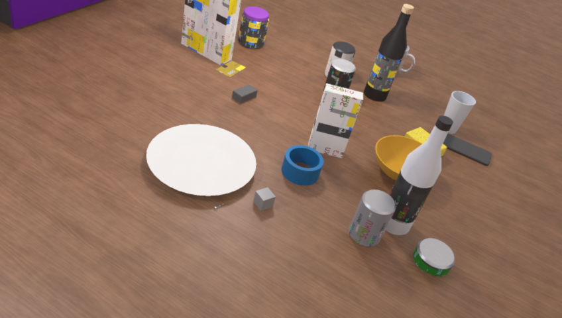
Q: Give me the depth of the cup seen at (458,108).
A: About 150 cm
Q: Which is nearer to the camera, would you say: the plate seen at (201,159) or the phone seen at (467,150)?
A: The plate
Q: depth check: the point at (20,64) beyond the can seen at (372,217)?
A: Yes
Q: What depth does the camera see the point at (203,38) at?
A: About 158 cm
Q: If I'm looking through this camera, how far away is the point at (262,210)?
A: About 115 cm
Q: Guess how far the point at (217,42) is from the lens.
A: About 156 cm
